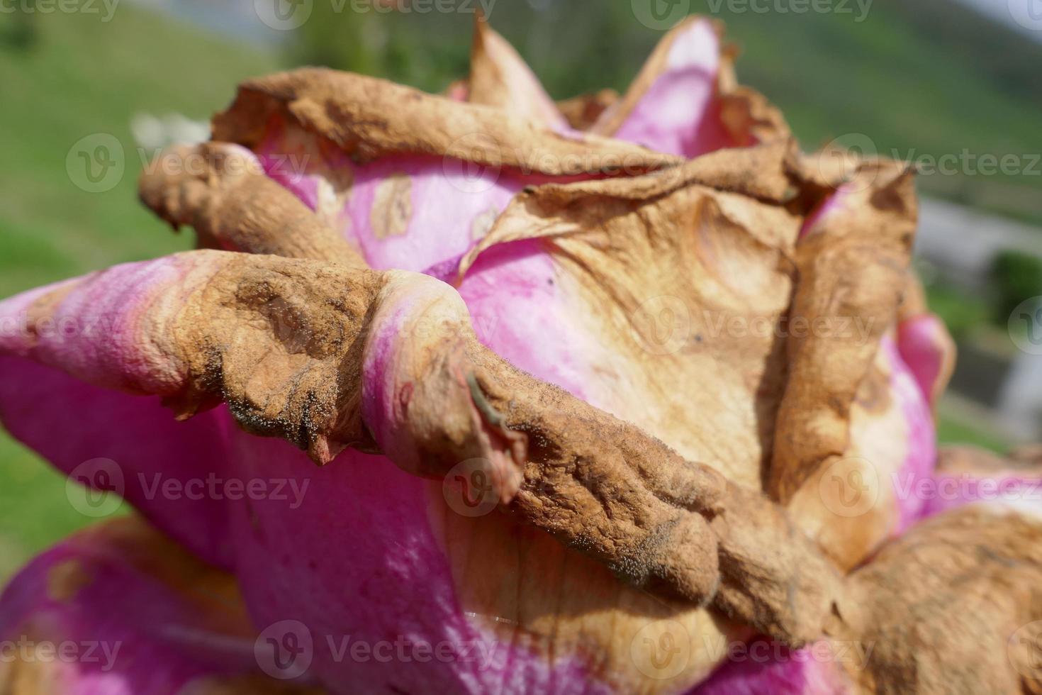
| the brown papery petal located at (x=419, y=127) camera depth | 0.088m |
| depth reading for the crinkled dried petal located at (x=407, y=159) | 0.089m |
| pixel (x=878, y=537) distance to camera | 0.096m |
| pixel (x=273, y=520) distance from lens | 0.089m |
